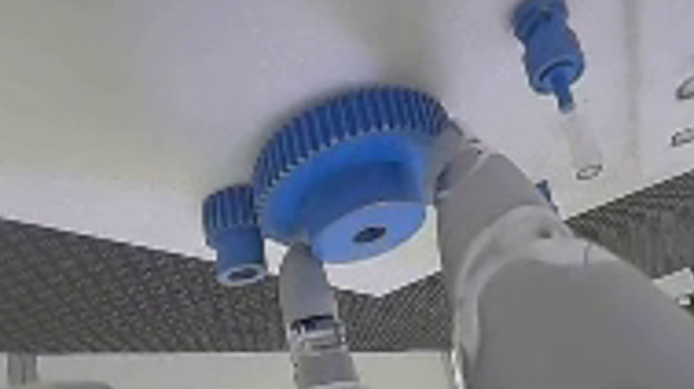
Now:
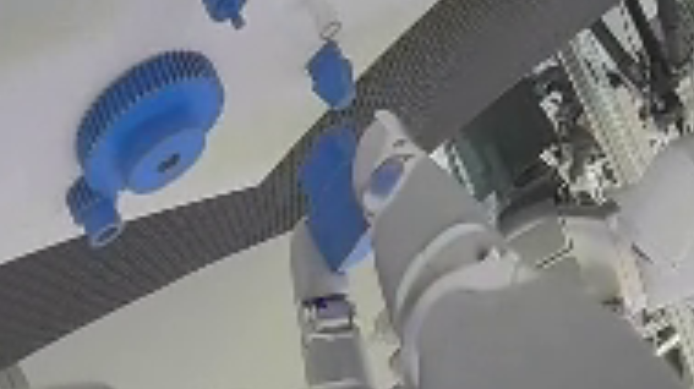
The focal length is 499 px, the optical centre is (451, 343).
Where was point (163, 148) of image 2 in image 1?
[374, 212]
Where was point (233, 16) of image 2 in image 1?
[560, 91]
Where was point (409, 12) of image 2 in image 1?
[617, 190]
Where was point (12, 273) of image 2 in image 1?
[94, 257]
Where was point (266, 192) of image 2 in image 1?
[376, 309]
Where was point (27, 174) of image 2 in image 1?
[186, 139]
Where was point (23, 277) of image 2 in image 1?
[104, 269]
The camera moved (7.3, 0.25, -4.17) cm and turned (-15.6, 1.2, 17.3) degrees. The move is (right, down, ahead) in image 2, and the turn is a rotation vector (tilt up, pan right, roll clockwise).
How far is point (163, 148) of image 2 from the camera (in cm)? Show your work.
Match in image 1: (374, 212)
Lens distortion: too large to triangulate
Estimated depth ≈ 16.5 cm
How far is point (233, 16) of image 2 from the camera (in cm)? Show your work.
Match in image 1: (560, 91)
Lens distortion: too large to triangulate
Estimated depth ≈ 13.3 cm
